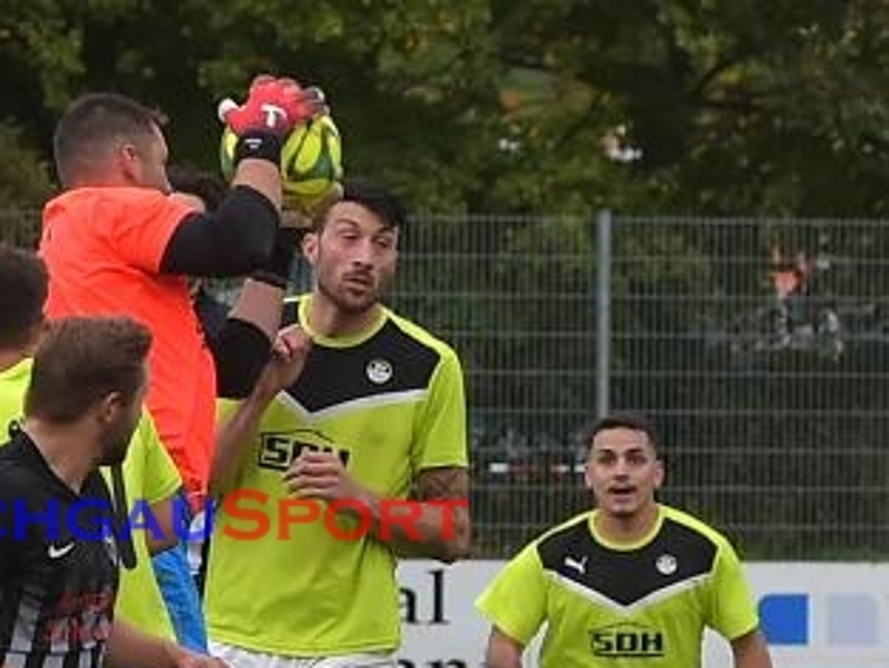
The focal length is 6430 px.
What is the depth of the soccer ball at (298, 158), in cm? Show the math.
Endpoints: (221, 162), (342, 162)
True span ≈ 27.5 cm
Apparent span = 342 - 221 = 121 px
Distance from the camera = focal length * true span / apparent span = 6430 * 27.5 / 121 = 1461.4 cm
